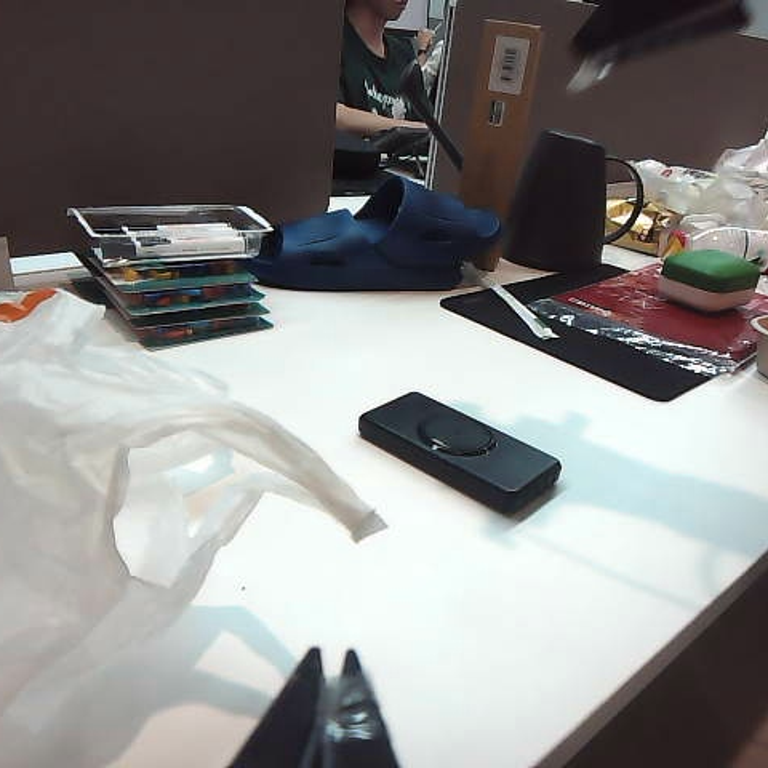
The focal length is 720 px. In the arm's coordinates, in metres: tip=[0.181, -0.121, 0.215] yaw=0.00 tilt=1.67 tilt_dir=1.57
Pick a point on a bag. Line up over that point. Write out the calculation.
Bag: at (52, 532)
Spot straight below the gripper: below the image
Error right in the image ≈ -0.109 m
Error up in the image ≈ 0.139 m
Image right, in the arm's axes = (cos(yaw), sin(yaw)) = (cos(0.00), sin(0.00)) = (1.000, 0.000)
Image up, in the arm's axes = (-sin(yaw), cos(yaw)) = (0.000, 1.000)
Move = error right * image right + error up * image up = -0.109 * (1.000, 0.000) + 0.139 * (0.000, 1.000) = (-0.109, 0.139) m
Goal = tip + move = (0.181, -0.121) + (-0.109, 0.139) = (0.072, 0.018) m
Length of the move = sqrt((-0.109)^2 + 0.139^2) = 0.177 m
Lined up already (within 0.02 m)? 0.177 >= 0.02, so no
